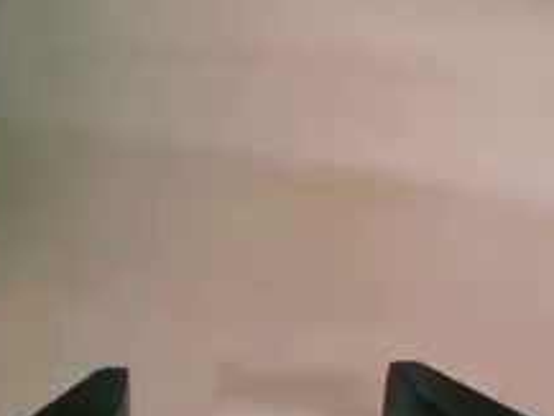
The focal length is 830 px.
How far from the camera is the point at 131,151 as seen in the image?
7.03 inches

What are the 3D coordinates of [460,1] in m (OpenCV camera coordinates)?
(0.036, -0.042, 0.176)

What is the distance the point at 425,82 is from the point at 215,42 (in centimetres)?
4.5

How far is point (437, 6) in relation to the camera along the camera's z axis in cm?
17.6

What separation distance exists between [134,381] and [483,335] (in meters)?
0.082

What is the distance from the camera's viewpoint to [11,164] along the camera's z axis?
0.581 ft

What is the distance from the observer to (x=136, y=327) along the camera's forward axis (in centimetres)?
18.9

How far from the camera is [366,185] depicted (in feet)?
0.606

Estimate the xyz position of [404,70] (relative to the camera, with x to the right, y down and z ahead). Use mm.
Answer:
(26, -28, 179)

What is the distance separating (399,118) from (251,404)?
0.074m

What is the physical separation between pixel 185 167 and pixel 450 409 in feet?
0.338

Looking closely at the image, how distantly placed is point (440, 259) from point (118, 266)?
0.236ft

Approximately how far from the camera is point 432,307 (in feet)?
0.633

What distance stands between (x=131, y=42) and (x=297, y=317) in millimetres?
72

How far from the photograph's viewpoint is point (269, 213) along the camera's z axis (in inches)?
7.27

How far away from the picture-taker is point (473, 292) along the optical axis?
193 mm

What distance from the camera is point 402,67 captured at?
0.586 feet

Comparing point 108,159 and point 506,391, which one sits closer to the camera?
point 108,159

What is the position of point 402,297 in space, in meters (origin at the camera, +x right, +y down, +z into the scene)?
(0.028, 0.021, 0.192)
